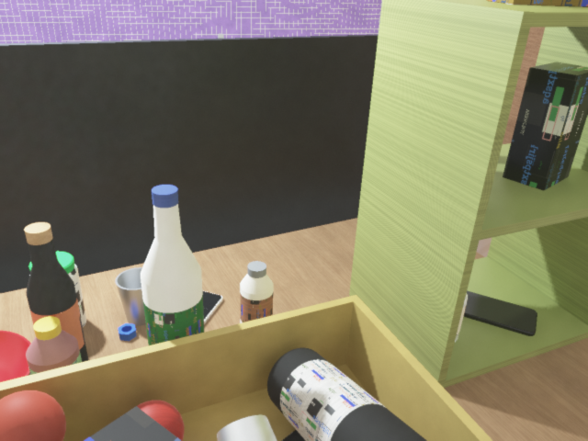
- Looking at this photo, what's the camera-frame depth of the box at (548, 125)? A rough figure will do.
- 708 millimeters.
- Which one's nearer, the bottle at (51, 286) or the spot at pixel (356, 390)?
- The spot at pixel (356, 390).
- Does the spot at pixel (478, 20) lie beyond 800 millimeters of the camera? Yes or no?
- No.
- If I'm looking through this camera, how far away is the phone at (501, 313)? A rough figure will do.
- 868 millimeters.
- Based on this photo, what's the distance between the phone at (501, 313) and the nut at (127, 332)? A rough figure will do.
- 625 millimeters.
